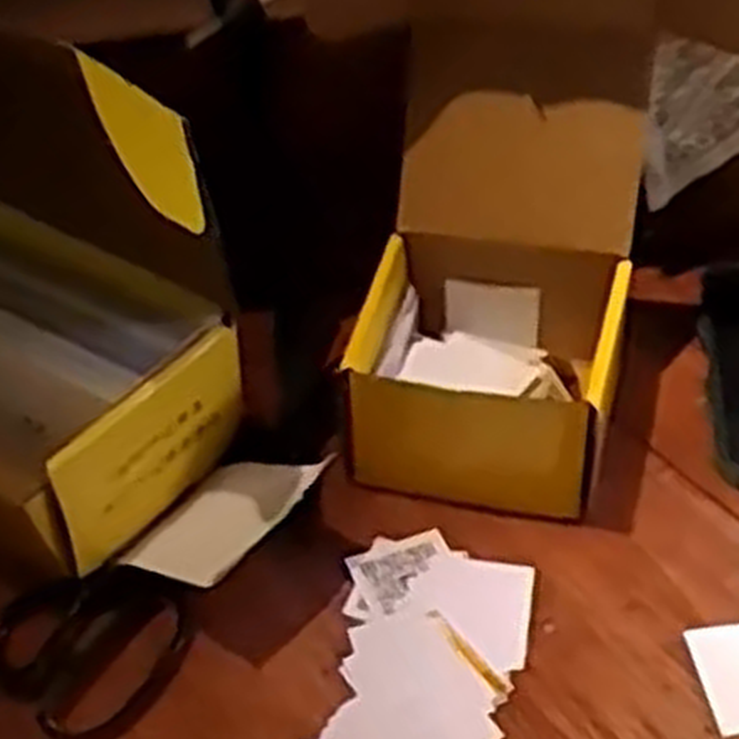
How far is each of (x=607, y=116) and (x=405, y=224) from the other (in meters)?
0.103

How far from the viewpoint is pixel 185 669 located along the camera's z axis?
0.496 m

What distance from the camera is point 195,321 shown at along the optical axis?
53.7 centimetres

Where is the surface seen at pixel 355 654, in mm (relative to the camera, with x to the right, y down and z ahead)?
(-6, 114, 495)

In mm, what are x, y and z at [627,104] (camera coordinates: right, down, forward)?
(116, -119, 563)

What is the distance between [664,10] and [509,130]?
0.268 feet

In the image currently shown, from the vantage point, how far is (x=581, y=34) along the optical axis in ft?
1.814

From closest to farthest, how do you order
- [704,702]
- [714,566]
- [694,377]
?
[704,702] < [714,566] < [694,377]

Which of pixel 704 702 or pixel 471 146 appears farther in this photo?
pixel 471 146

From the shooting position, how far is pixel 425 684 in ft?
1.580

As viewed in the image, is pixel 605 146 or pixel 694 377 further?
pixel 694 377

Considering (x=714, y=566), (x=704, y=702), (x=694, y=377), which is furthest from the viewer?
(x=694, y=377)

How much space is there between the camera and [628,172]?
553mm

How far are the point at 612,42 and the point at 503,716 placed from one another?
0.294 meters

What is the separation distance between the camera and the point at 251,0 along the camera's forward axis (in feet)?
1.865

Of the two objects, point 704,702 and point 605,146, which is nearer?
point 704,702

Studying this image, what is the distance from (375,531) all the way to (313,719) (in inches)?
3.76

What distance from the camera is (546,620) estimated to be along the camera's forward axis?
51.1cm

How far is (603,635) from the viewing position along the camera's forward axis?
505 millimetres

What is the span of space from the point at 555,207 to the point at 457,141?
2.16 inches

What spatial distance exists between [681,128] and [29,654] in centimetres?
39.9

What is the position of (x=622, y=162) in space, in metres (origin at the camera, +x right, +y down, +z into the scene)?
(0.111, -0.092, 0.552)

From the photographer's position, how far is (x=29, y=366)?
1.765 ft
